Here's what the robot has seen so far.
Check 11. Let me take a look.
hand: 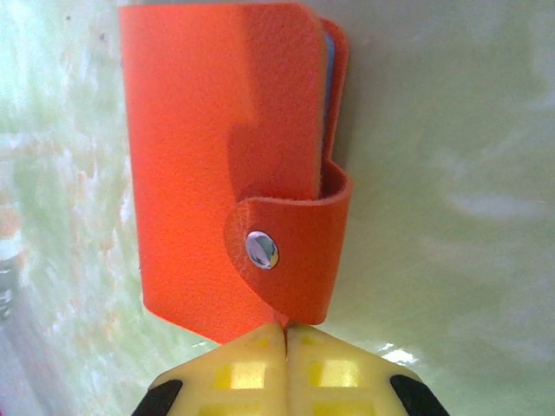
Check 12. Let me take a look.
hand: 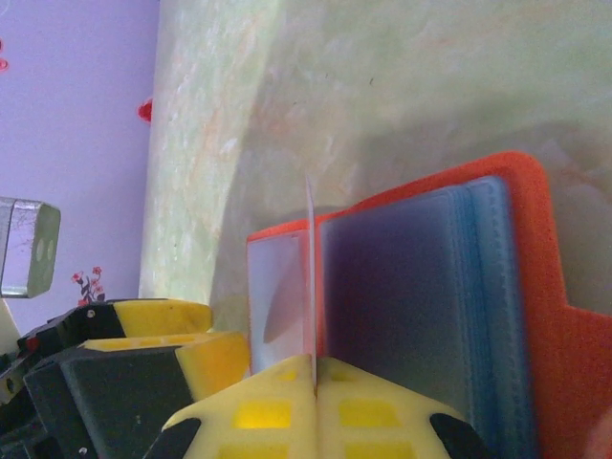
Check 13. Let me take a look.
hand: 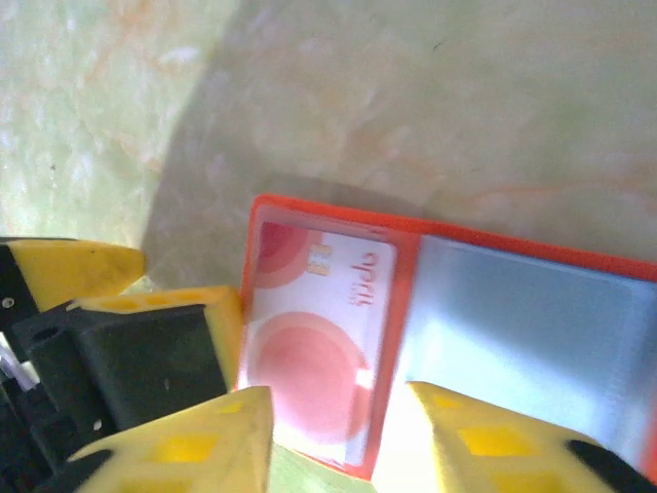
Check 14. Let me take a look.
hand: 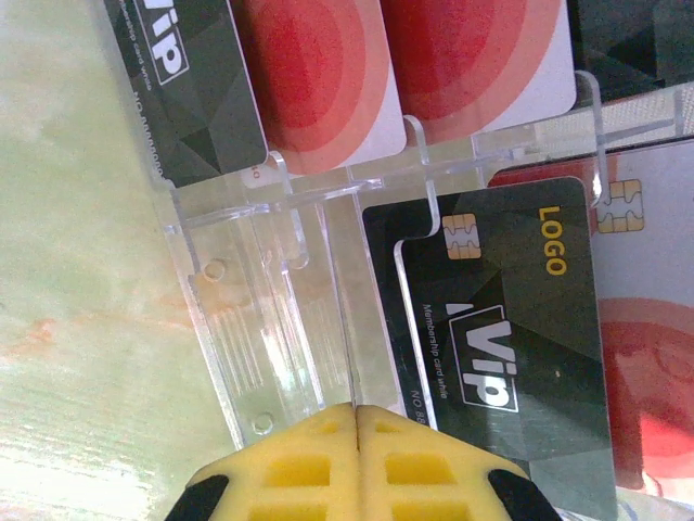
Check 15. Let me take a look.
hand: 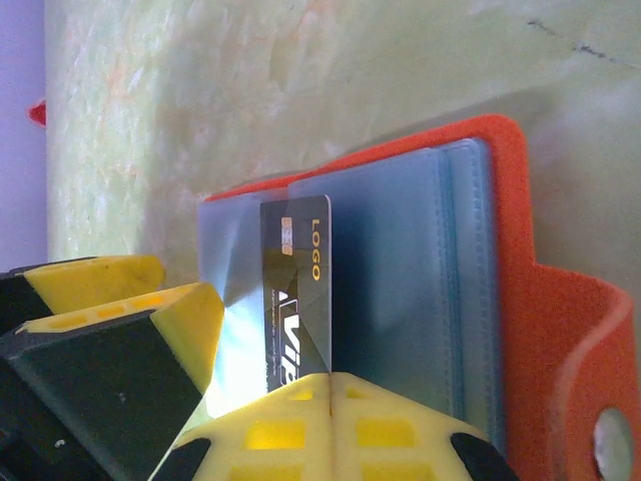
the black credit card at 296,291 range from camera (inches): 4.3
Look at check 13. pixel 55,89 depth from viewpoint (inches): 10.4
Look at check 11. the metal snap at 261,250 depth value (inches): 3.1
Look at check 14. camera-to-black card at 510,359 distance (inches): 4.0
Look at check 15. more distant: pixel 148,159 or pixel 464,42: pixel 148,159
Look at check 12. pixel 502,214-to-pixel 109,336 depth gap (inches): 6.2
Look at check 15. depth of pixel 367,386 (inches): 3.2
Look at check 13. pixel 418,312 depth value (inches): 5.3
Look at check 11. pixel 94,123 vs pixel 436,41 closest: pixel 436,41
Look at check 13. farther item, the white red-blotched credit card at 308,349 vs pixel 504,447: white red-blotched credit card at 308,349
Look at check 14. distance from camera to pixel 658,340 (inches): 3.6
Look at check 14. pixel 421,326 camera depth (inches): 4.5
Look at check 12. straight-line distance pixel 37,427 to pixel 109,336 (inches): 4.3
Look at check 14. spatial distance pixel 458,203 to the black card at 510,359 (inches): 1.6
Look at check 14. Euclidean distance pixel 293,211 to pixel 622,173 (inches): 3.7
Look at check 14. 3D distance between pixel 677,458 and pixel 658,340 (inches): 1.2
